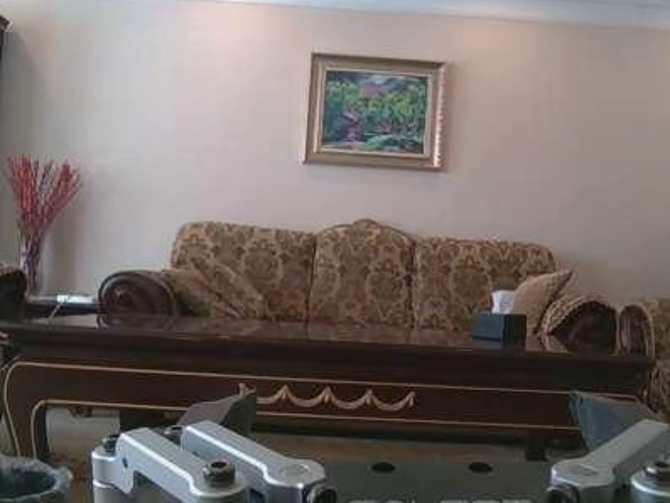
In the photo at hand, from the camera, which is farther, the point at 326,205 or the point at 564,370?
the point at 326,205

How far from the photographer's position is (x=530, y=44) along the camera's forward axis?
3.665 metres

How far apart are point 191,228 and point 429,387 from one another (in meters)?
2.097

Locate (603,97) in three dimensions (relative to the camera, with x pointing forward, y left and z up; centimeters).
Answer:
(362.6, -152.0, 87.6)

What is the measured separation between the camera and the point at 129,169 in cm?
372.6

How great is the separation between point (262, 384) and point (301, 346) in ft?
0.448

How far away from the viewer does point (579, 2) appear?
3666 millimetres

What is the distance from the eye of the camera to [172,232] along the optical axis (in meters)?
3.695

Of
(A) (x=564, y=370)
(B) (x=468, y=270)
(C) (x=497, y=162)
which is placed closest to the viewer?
(A) (x=564, y=370)

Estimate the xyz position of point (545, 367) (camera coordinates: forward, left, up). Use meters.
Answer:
(1.597, -0.522, -0.287)

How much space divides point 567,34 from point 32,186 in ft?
9.938

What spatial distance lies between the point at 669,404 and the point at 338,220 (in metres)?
2.019

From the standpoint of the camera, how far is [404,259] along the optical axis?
3.365 meters

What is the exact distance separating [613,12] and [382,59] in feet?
4.464

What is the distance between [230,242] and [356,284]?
676 mm

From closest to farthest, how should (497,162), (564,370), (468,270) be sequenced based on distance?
(564,370) → (468,270) → (497,162)

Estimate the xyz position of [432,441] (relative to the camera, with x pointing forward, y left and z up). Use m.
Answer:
(2.649, -0.398, -0.771)

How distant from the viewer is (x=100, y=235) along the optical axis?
3711mm

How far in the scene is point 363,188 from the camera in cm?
366.2

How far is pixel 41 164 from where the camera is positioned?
3.747m

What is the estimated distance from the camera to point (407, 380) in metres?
1.623
